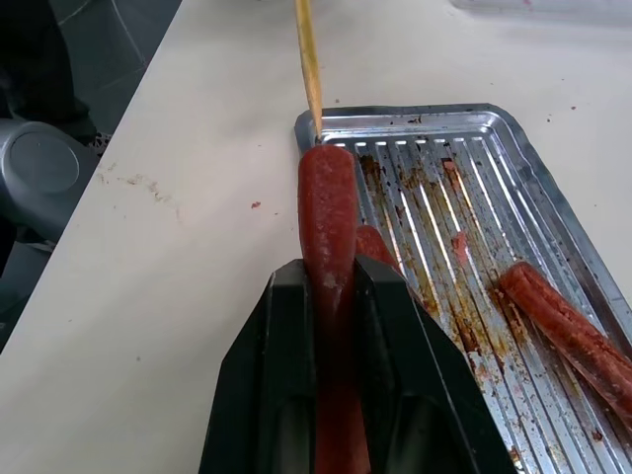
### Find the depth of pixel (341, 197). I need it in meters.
0.091

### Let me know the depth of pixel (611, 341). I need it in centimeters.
18.0

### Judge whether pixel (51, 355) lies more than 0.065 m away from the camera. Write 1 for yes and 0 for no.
1

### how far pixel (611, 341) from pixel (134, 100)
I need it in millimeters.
280

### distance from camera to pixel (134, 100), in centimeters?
22.7

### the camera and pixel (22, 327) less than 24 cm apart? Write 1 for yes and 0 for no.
1

